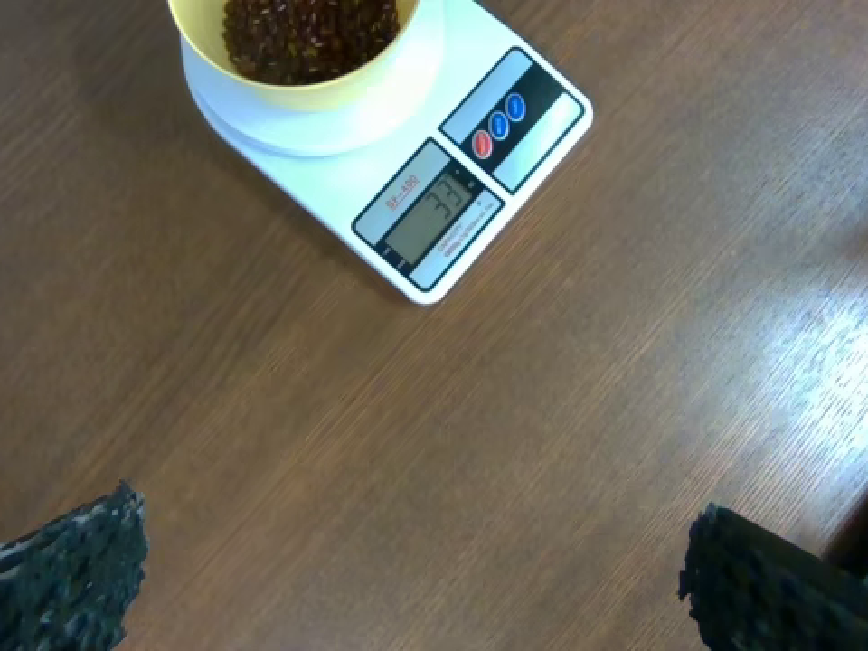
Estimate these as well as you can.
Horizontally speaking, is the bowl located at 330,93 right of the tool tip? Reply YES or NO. NO
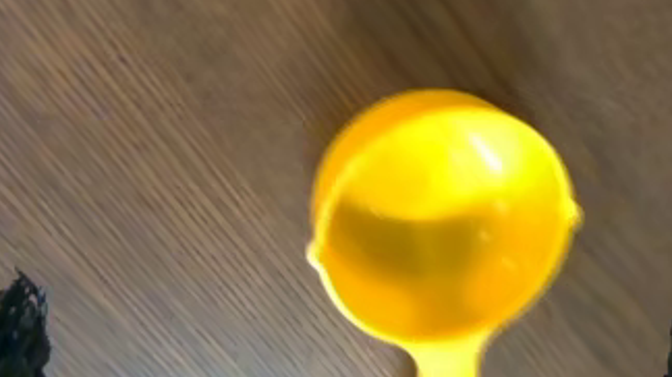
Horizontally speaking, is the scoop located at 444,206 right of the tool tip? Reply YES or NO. YES
